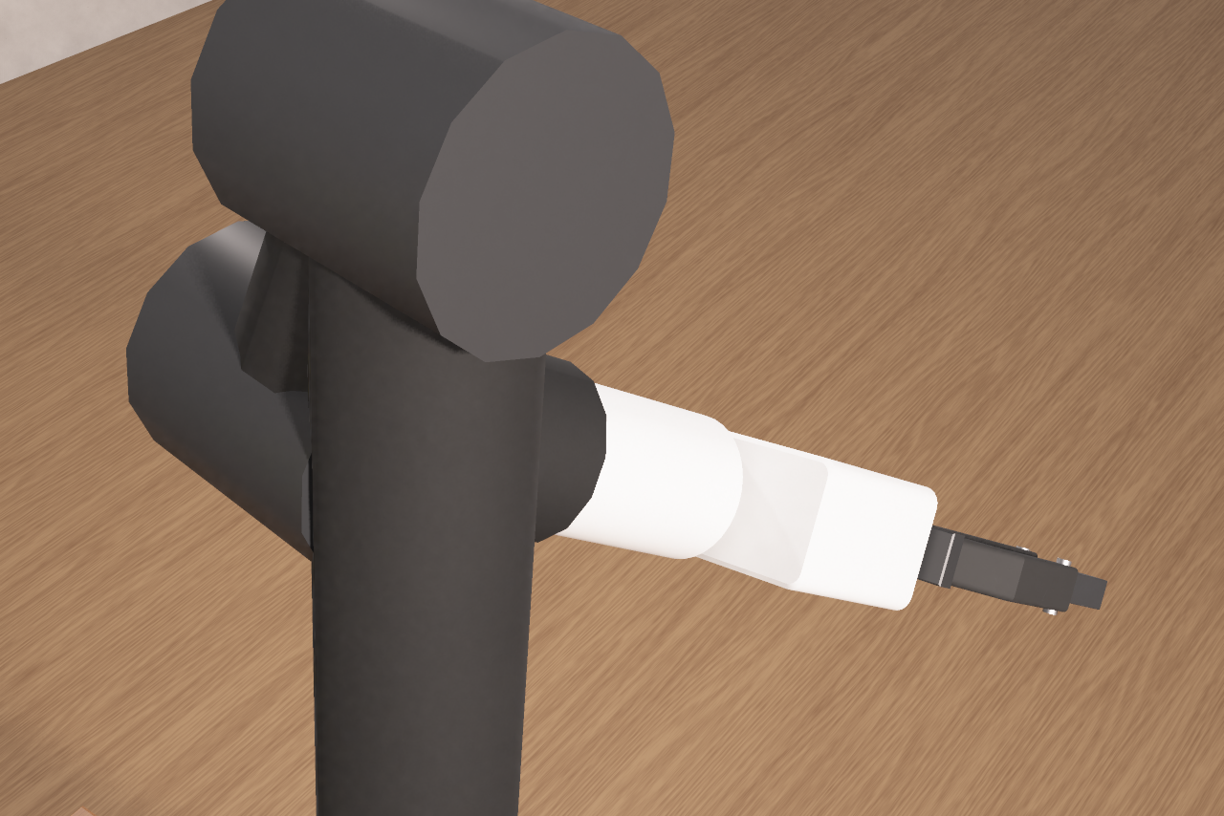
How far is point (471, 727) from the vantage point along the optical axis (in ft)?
1.25

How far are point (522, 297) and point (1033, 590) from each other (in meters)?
0.25

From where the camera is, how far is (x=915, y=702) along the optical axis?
1.87 metres

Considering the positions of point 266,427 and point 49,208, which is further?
point 49,208

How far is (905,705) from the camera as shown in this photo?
1872 millimetres

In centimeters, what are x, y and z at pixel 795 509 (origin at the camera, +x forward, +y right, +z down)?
(46.6, 4.9, 2.7)

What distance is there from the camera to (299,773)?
184.8 centimetres

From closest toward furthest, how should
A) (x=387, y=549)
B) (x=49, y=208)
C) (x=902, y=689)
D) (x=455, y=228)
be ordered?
(x=455, y=228), (x=387, y=549), (x=902, y=689), (x=49, y=208)

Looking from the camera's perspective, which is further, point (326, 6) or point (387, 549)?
point (387, 549)

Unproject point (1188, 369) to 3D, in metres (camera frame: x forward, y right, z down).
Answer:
(2.305, 0.769, -0.052)

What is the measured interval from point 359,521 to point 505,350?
0.06 metres

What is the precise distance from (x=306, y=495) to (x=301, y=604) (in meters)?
1.73

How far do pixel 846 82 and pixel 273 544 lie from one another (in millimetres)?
1395

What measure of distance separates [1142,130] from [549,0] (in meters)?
1.16

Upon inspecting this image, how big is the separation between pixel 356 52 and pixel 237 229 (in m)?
0.11

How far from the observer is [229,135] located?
32.4cm

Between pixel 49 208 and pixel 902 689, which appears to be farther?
pixel 49 208

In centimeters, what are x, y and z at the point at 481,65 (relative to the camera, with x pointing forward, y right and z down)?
(29.0, -2.2, -5.7)

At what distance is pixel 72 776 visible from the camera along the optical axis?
1.86 meters

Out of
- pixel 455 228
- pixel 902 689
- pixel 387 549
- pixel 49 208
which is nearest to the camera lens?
pixel 455 228

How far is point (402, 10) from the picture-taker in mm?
306

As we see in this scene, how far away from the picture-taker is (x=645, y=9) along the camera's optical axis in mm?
3271

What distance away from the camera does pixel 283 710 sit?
75.62 inches
